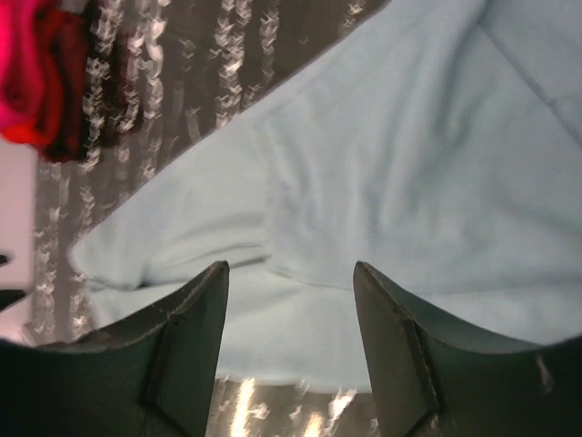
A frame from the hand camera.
Q: Estimate the distance that separates the spot at (129, 127) and the spot at (175, 238). Give it in cm. Reply in plain English.
A: The spot at (129, 127) and the spot at (175, 238) are 17.0 cm apart.
Q: Estimate the distance that separates the spot at (129, 276) and the spot at (163, 167). Give it in cm. Reply in plain English.
A: The spot at (129, 276) and the spot at (163, 167) are 16.9 cm apart.
Q: Estimate the distance that separates the spot at (153, 63) and the spot at (568, 193). Give it in cm. Reply in plain English.
A: The spot at (153, 63) and the spot at (568, 193) are 41.5 cm apart.
Q: Is it the spot at (129, 276) or the spot at (196, 392) that's farther from the camera? Reply in plain English.
A: Measured from the camera, the farther of the spot at (129, 276) and the spot at (196, 392) is the spot at (129, 276).
